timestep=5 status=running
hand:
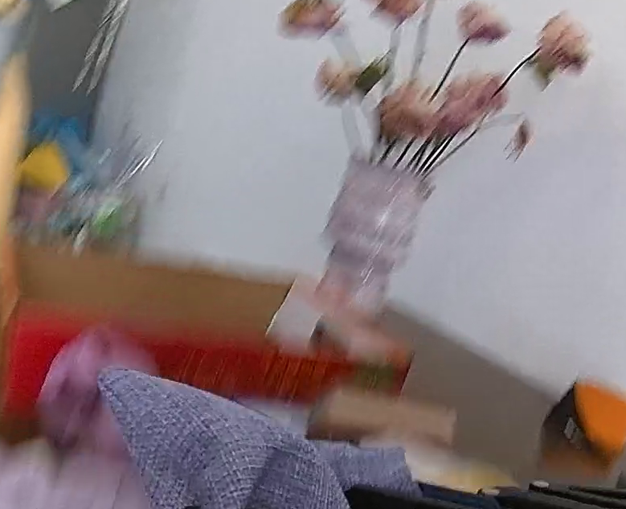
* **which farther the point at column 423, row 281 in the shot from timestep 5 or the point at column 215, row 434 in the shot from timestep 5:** The point at column 423, row 281 in the shot from timestep 5
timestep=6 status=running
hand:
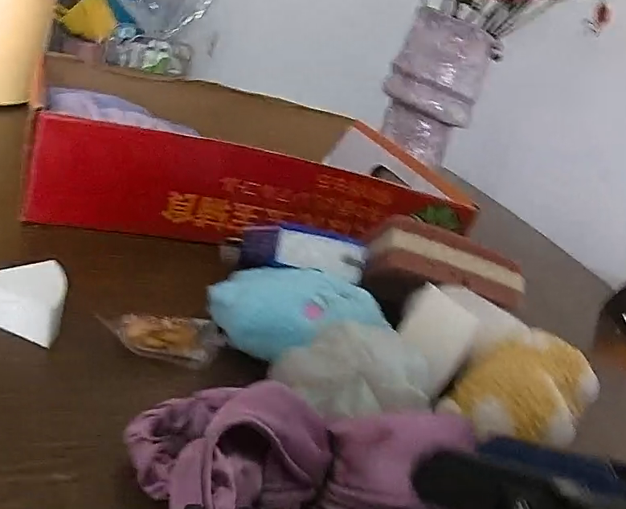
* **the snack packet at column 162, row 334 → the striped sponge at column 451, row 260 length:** 7.2 inches
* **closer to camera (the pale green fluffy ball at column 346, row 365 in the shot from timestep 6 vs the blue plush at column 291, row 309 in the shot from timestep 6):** The pale green fluffy ball
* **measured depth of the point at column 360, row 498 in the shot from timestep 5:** 6.3 inches
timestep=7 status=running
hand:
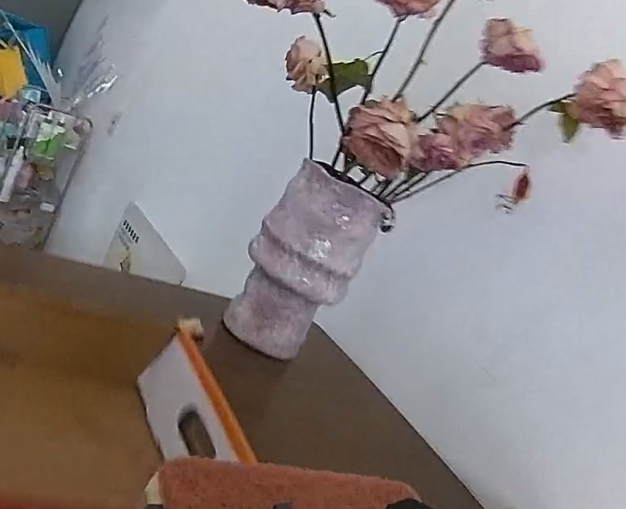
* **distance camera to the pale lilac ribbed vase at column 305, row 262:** 28.5 inches
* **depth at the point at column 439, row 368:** 32.5 inches
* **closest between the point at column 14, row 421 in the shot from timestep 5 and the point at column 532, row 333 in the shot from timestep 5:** The point at column 14, row 421 in the shot from timestep 5
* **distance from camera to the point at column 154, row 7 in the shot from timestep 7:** 78.1 inches
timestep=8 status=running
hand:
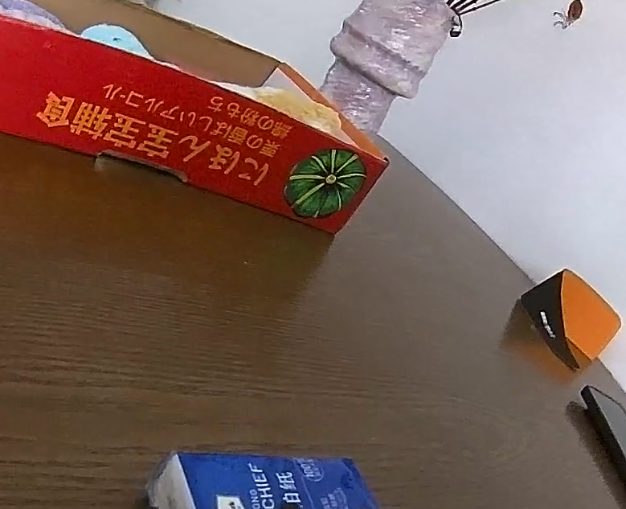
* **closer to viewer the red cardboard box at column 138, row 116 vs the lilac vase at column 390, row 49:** The red cardboard box
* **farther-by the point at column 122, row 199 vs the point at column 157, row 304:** 2.5 inches
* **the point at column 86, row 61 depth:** 12.1 inches
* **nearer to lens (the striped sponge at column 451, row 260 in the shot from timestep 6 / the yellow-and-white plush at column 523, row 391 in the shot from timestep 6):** The yellow-and-white plush
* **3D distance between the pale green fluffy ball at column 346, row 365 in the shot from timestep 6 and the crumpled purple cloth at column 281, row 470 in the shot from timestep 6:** 2.9 inches
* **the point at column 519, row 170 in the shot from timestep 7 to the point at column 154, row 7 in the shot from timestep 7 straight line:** 64.1 inches
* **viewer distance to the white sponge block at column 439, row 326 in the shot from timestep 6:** 10.7 inches
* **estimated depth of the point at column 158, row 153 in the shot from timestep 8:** 14.3 inches
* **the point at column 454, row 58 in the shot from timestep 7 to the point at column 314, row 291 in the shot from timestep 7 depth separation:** 8.3 inches
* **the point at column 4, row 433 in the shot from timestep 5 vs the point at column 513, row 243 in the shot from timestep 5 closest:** The point at column 4, row 433 in the shot from timestep 5
